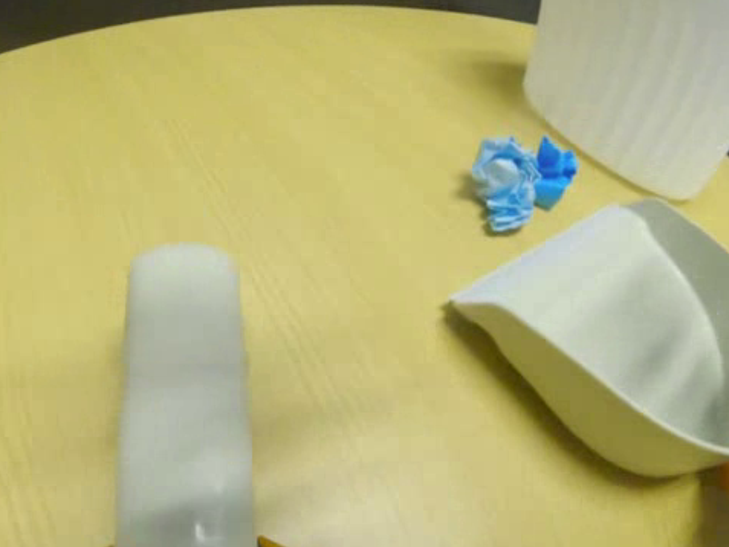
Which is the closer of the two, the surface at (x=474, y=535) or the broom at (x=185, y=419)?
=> broom at (x=185, y=419)
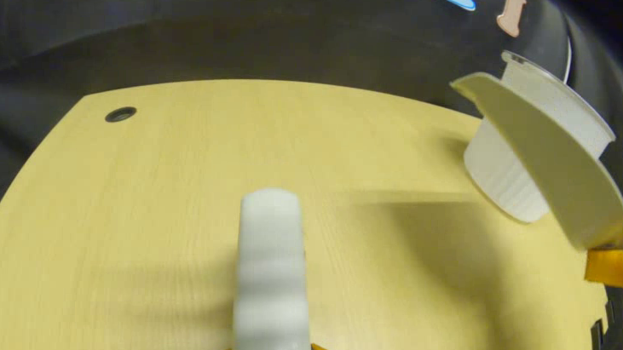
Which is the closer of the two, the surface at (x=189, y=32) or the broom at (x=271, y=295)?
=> broom at (x=271, y=295)
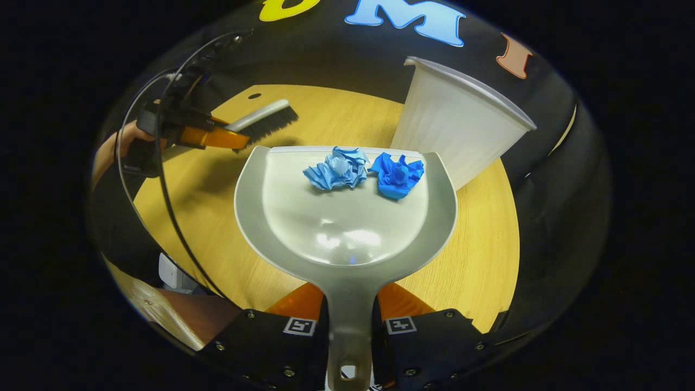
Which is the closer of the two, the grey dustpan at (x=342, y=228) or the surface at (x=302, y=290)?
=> surface at (x=302, y=290)
